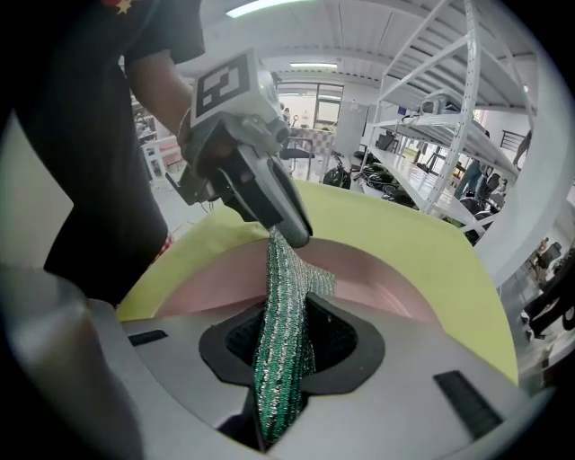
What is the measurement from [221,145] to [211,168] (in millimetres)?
26

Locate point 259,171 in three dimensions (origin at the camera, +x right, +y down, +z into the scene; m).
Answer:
(-0.028, -0.047, 0.105)

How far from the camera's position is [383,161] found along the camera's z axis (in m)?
1.137

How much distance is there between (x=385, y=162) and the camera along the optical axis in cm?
107.9

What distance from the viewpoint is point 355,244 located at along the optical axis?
20.5 cm

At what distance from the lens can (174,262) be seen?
14.0cm

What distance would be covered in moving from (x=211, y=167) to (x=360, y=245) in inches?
8.74

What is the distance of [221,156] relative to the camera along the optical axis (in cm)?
9.9

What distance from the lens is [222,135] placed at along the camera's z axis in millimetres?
85

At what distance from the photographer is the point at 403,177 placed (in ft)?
2.445

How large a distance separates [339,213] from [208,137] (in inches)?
9.57

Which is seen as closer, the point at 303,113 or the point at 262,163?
the point at 262,163

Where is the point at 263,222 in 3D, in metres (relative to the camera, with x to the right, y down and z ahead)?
(-0.026, -0.006, 0.118)

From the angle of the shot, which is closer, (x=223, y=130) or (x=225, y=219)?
(x=223, y=130)

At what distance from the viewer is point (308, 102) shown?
3.858 metres

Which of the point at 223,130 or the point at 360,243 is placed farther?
the point at 360,243

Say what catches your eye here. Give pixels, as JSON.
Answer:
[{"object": "scrubber", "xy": [282, 359]}]

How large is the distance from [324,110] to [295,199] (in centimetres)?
580.7
